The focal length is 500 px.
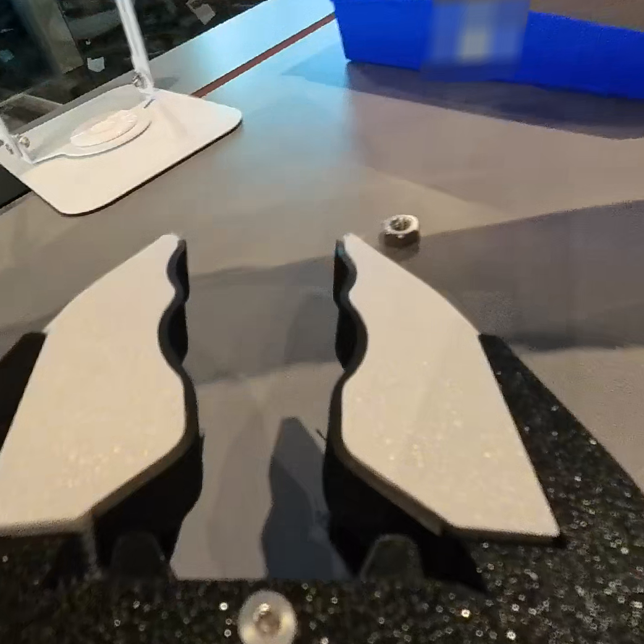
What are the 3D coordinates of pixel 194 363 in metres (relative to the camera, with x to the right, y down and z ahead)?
(-0.059, 0.018, 0.222)

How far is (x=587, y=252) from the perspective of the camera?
23.2 centimetres

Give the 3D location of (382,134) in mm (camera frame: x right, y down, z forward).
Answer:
(38, -130, 337)

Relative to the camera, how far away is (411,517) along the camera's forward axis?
0.228 ft

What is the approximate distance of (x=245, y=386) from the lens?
0.209 meters

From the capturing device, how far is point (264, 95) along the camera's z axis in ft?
1.378

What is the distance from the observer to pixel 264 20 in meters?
0.588

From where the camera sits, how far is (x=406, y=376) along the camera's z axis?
88mm

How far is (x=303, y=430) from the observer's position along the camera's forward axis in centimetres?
19.1

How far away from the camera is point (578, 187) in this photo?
0.867ft

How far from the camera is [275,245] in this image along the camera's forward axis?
27.2cm
